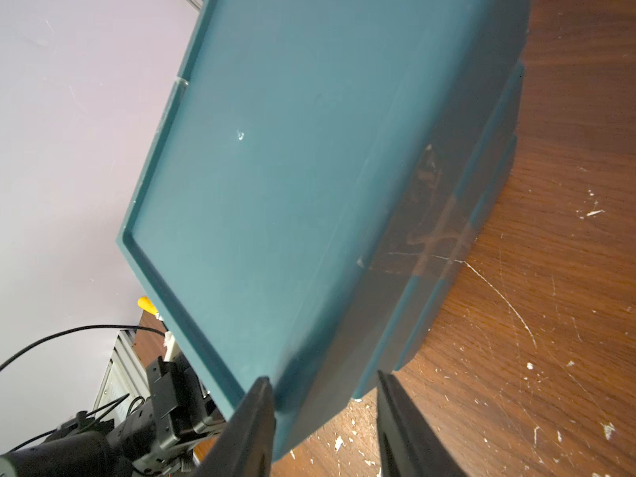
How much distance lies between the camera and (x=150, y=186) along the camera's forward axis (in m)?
0.189

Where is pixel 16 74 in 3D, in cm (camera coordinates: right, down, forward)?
(-47.6, -23.9, 40.8)

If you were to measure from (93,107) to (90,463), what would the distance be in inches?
21.25

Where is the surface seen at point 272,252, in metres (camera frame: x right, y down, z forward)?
(-0.019, 0.006, 0.111)

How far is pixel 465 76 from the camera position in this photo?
87 mm

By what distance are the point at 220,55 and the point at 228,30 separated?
0.048ft

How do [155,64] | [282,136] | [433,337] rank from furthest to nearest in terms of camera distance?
[155,64]
[433,337]
[282,136]

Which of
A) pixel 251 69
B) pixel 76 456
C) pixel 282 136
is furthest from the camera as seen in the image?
pixel 76 456

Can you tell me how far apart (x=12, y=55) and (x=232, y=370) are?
60.8 cm

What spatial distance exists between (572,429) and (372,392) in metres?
0.164

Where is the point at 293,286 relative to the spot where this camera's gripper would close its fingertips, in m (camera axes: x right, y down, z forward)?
(-0.007, -0.034, 0.007)

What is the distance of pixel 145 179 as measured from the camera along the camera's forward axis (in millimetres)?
187

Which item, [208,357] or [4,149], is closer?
[208,357]

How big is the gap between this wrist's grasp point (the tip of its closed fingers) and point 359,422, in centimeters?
25.1

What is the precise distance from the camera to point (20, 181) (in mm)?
447

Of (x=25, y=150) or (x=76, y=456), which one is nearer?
(x=76, y=456)

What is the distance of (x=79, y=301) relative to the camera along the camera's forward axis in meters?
0.568

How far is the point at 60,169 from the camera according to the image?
1.572ft

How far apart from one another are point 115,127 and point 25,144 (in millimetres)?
136

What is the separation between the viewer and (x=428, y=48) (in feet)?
0.267

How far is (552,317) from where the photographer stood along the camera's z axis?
0.772 ft

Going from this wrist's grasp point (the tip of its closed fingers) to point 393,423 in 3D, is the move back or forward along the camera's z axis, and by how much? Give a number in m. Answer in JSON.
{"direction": "back", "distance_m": 0.021}

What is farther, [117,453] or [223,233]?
[117,453]

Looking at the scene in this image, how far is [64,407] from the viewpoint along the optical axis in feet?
2.014

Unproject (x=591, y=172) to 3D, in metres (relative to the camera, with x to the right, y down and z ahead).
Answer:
(0.241, -0.054, 0.241)

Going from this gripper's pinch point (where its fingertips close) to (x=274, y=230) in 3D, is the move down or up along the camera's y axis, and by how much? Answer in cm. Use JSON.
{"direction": "up", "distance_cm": 5.4}

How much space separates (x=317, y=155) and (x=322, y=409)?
99 mm
